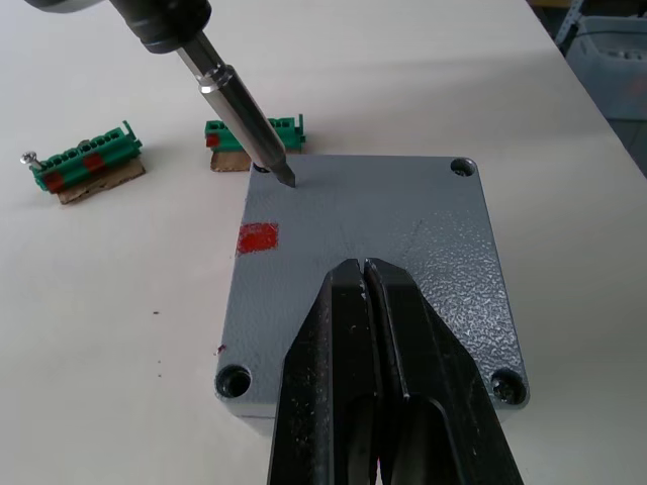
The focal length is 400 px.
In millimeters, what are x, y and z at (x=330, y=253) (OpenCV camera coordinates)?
(1, 3, 108)

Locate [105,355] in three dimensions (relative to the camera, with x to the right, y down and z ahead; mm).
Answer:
(-84, 44, 151)

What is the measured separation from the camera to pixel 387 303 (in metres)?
0.083

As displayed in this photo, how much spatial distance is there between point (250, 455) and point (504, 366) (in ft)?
0.297

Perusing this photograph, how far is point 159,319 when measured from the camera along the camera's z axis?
0.159 meters

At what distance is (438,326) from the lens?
77mm

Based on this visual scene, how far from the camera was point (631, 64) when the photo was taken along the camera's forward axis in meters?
1.034

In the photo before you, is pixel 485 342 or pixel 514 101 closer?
pixel 485 342

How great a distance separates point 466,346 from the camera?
0.093 metres

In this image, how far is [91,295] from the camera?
0.543 ft

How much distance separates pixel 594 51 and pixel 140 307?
51.53 inches

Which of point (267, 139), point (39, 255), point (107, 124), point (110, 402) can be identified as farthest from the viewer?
point (107, 124)

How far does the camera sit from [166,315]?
160 mm

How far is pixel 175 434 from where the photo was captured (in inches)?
5.37

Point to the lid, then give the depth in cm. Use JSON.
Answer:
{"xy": [403, 213], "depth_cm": 11.5}

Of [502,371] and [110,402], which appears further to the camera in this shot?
[110,402]

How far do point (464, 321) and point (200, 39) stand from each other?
0.088 meters

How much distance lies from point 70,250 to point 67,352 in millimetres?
50
